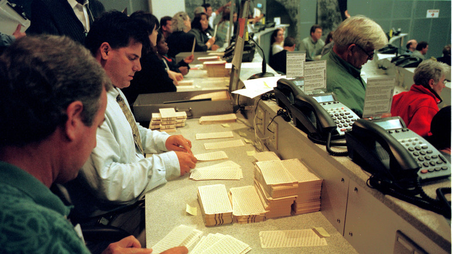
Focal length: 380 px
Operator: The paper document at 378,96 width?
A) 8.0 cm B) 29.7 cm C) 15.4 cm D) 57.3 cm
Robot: A
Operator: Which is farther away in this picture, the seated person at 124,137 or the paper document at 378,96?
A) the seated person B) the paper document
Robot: A
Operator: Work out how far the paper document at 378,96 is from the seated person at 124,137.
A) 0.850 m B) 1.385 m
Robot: A
